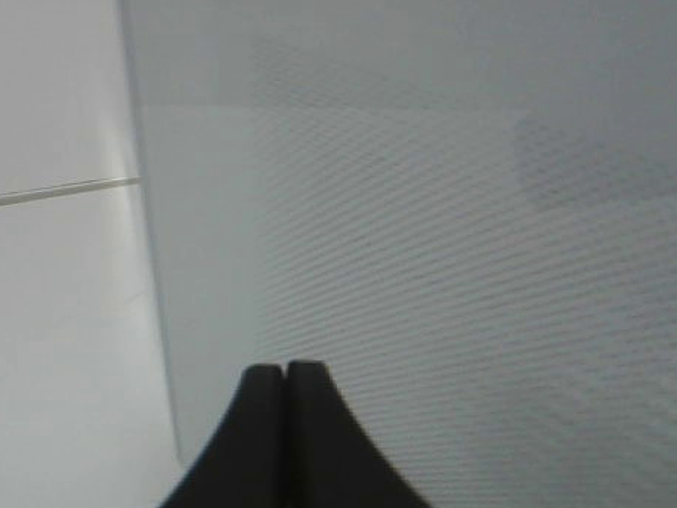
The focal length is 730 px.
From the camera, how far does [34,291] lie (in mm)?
399

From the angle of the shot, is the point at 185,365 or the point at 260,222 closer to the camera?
the point at 260,222

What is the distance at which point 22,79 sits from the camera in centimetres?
59.6

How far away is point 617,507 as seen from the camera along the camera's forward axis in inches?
6.23

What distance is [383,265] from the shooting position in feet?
0.540

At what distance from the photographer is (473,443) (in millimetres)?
175

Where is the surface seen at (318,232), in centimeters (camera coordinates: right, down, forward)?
(-0.5, -0.5, 17.2)

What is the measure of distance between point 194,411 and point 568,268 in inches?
6.14

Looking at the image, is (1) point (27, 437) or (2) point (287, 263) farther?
(1) point (27, 437)

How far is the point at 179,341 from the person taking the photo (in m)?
0.234

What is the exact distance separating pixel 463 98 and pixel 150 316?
288 millimetres

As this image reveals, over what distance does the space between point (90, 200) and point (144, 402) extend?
178mm

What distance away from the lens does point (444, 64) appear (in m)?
0.133

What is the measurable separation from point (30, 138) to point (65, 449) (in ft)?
0.949

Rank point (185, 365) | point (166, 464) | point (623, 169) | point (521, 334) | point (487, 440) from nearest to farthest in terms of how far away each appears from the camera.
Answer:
point (623, 169) < point (521, 334) < point (487, 440) < point (185, 365) < point (166, 464)

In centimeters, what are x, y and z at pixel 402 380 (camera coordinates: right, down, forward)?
(1.5, 3.1, 17.9)

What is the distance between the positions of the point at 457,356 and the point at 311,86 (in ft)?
0.220

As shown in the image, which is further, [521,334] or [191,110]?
[191,110]

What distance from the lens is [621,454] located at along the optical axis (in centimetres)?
15.0

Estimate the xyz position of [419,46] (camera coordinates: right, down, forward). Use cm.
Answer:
(1.5, -3.8, 13.5)

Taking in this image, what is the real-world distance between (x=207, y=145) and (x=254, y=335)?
0.057 meters

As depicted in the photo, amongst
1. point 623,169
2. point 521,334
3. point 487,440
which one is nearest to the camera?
point 623,169

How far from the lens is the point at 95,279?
408 mm
